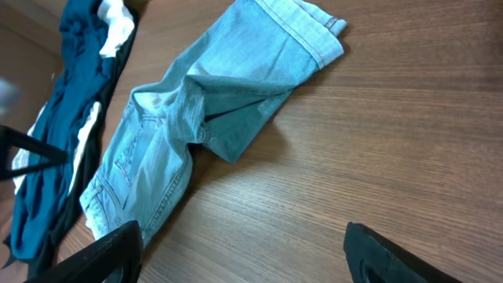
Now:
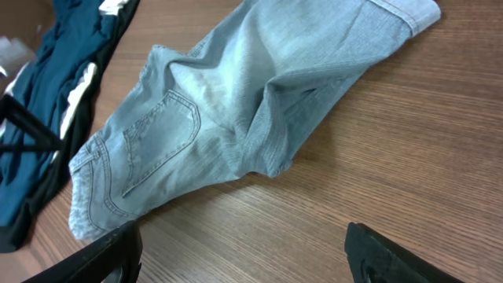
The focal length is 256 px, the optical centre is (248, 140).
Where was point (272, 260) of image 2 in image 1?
[260, 262]
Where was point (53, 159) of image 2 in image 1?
[68, 192]
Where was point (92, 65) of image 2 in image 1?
[97, 104]
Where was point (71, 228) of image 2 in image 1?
hidden
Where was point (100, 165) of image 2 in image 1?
[106, 195]
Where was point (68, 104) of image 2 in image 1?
[78, 141]
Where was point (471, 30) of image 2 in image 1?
[413, 30]
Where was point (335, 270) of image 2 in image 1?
[315, 265]
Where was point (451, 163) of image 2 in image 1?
[408, 153]
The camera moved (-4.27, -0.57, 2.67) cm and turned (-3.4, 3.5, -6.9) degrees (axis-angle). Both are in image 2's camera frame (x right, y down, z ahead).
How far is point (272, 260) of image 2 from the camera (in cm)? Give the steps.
In image 1: (260, 262)
Lens distortion: small
With the camera's turn undone = (260, 262) rotated by (3.4, -3.5, 6.9) degrees = (231, 244)
Parallax in x = 231 - 272 = -41 px
Pixels from centre = 231 - 248 = -17 px
Depth = (focal length * move right - pixels from centre * move ahead) / parallax = (256 * (-4.27) - (-17) * 2.67) / (-41) = (-1093.12 - (-45.39)) / (-41) = -1047.73 / (-41) = 25.6 cm
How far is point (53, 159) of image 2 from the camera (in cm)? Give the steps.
In image 1: (68, 192)
Lens distortion: small
With the camera's turn undone = (68, 192) rotated by (3.4, -3.5, 6.9) degrees = (41, 155)
Parallax in x = 41 - 53 = -12 px
Pixels from centre = 41 - 248 = -207 px
Depth = (focal length * move right - pixels from centre * move ahead) / parallax = (256 * (-4.27) - (-207) * 2.67) / (-12) = (-1093.12 - (-552.69)) / (-12) = -540.43 / (-12) = 45.0 cm
